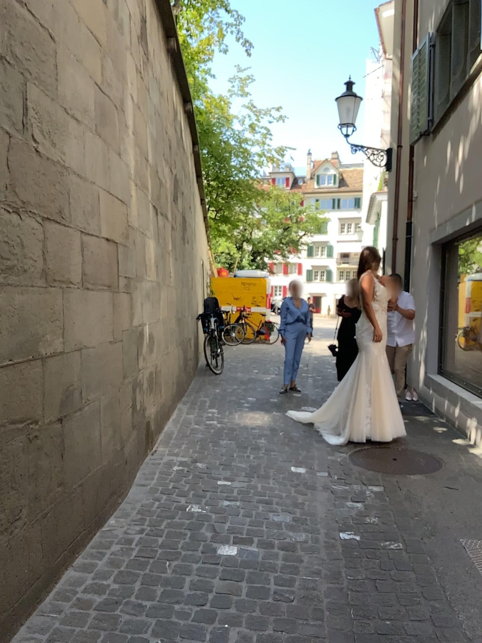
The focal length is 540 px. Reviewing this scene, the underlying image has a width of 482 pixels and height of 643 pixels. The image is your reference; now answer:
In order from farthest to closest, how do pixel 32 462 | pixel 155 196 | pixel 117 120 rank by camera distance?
pixel 155 196
pixel 117 120
pixel 32 462

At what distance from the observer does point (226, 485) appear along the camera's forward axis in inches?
143

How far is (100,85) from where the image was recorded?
3145 millimetres

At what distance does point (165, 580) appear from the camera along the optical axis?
244cm

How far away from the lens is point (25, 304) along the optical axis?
2162mm

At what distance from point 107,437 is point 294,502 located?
1.23 m

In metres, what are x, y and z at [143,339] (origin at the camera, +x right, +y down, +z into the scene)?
(-0.75, 0.15, 4.06)

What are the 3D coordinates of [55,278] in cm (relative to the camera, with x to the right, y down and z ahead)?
(-85, -18, 244)

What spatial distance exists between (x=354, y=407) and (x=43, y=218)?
3.40m

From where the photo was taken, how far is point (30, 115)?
88.3 inches

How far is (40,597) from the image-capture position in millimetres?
2227

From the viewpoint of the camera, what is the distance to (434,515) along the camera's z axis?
3240mm

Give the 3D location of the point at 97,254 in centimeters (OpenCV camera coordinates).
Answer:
(-80, -37, 301)

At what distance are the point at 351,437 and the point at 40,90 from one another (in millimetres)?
3748

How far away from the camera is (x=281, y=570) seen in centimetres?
259

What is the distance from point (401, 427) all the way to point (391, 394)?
30cm

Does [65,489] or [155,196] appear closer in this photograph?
[65,489]

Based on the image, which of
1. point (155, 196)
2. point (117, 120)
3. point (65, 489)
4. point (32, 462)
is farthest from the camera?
point (155, 196)

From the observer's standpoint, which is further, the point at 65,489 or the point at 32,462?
the point at 65,489

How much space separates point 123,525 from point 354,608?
131cm

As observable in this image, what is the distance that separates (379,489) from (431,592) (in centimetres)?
128

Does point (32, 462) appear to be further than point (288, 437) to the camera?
No

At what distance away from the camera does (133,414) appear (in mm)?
3766
